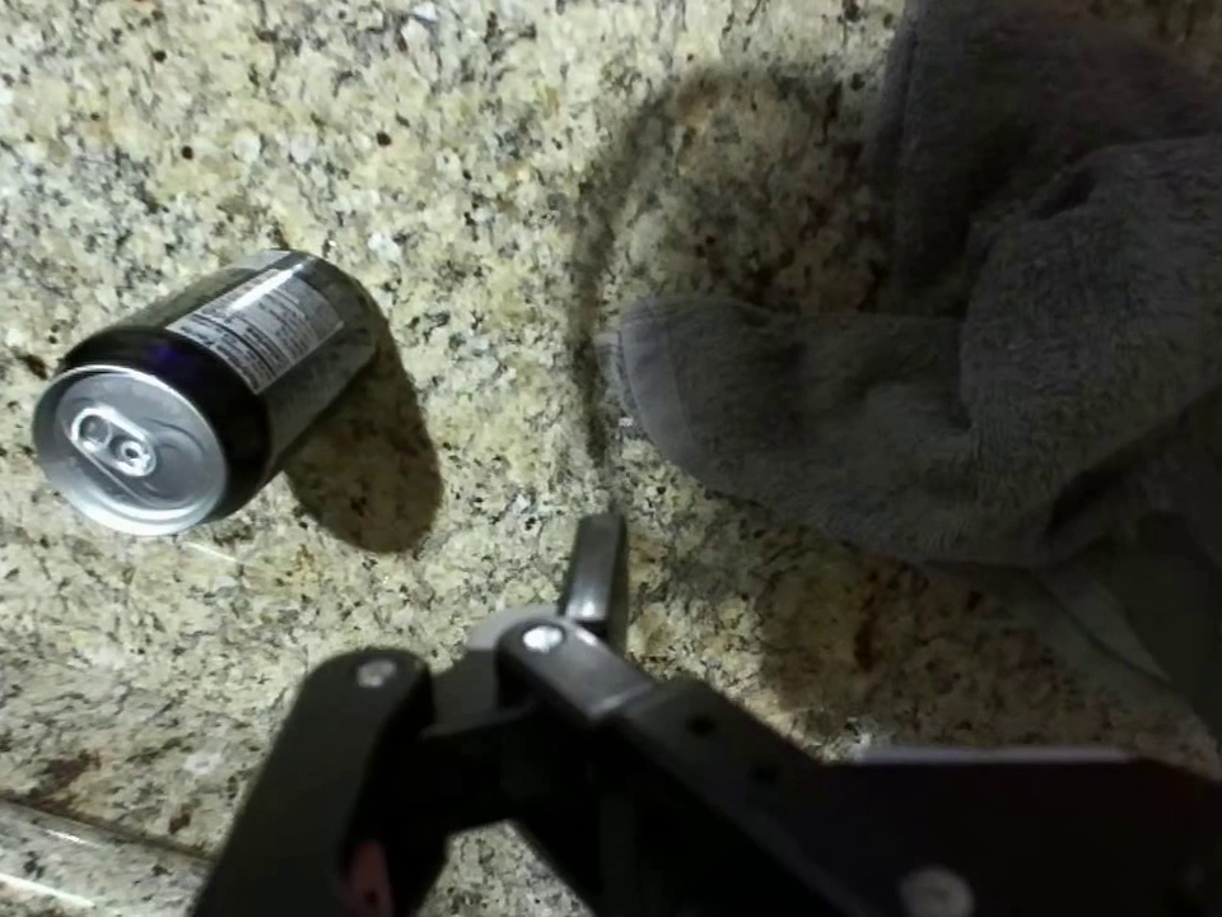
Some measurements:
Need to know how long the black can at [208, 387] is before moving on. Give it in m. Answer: 0.127 metres
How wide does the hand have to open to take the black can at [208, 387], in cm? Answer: 6.6 centimetres
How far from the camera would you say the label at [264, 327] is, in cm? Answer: 29.7 centimetres
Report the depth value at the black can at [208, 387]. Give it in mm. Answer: 266 millimetres
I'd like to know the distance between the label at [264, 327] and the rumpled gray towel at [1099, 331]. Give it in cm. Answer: 25.5 centimetres
